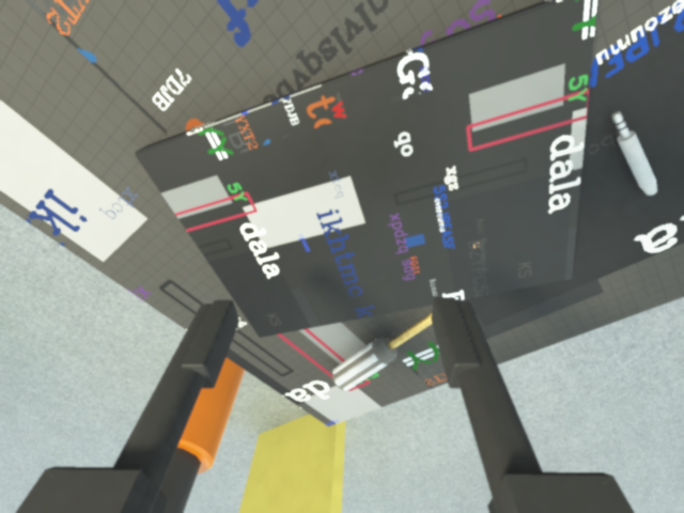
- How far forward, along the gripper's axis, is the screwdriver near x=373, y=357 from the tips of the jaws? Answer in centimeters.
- 6.0 cm
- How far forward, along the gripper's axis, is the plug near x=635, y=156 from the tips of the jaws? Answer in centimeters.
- 6.8 cm
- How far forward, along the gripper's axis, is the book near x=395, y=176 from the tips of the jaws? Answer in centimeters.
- 6.6 cm
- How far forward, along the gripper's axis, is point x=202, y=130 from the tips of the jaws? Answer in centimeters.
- 6.8 cm
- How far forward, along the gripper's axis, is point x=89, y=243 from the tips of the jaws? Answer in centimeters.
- 8.4 cm
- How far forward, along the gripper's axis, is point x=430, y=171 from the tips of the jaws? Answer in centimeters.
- 6.5 cm
